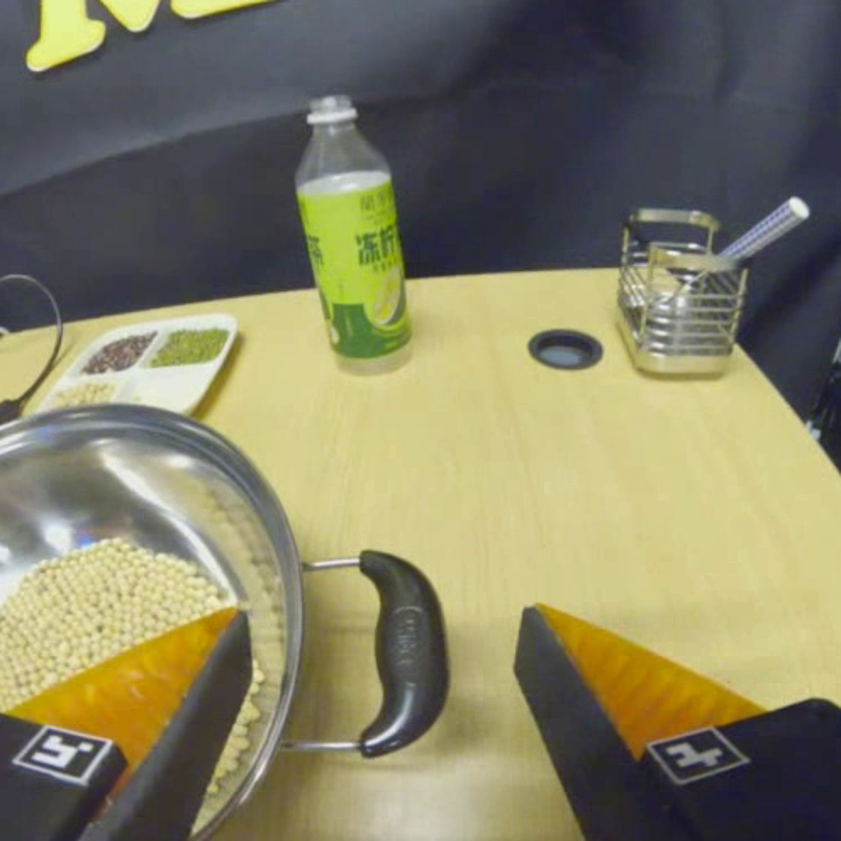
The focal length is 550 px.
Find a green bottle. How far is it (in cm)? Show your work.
Location: (351, 238)
Endpoints: (304, 237), (398, 220)
Size in pixels = √((398 - 304)² + (237 - 220)²) = 96 px
Actual size ≈ 6.1 cm
Depth = focal length · actual size / size in pixels = 550 · 6.1 / 96 = 34.9 cm
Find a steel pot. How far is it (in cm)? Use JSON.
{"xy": [2, 517], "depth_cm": 25.8}
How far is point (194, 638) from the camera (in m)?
0.127
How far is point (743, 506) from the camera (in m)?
0.237
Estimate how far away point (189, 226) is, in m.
0.604
